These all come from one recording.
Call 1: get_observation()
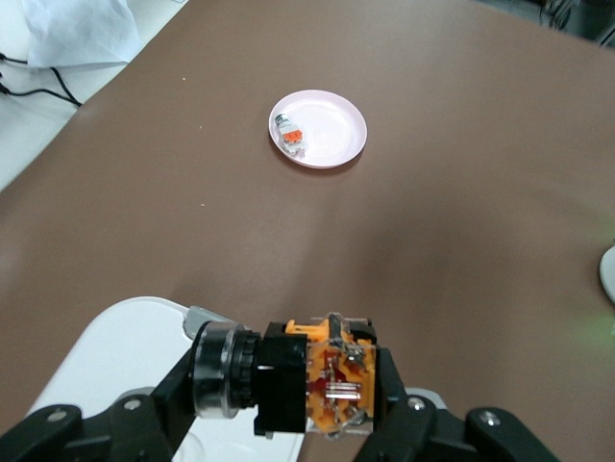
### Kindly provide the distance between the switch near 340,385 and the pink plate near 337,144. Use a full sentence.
The real-world distance between the switch near 340,385 and the pink plate near 337,144 is approximately 61.1 cm.

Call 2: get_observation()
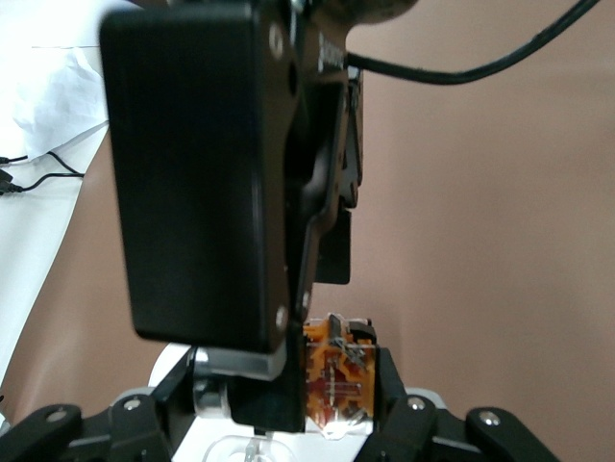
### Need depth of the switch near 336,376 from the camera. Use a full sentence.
Looking through the camera, the switch near 336,376 is about 12.1 cm away.

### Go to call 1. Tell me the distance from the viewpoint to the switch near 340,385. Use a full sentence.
The z-distance from the camera to the switch near 340,385 is 12.1 cm.

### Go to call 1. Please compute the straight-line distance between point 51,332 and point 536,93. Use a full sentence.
The actual distance between point 51,332 and point 536,93 is close to 103.5 cm.

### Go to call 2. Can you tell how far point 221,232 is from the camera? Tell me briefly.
Looking through the camera, point 221,232 is about 8.0 cm away.

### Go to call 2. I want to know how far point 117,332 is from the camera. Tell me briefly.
Point 117,332 sits 56.3 cm from the camera.

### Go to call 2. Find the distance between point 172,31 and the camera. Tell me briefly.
In camera coordinates, point 172,31 has a depth of 7.1 cm.

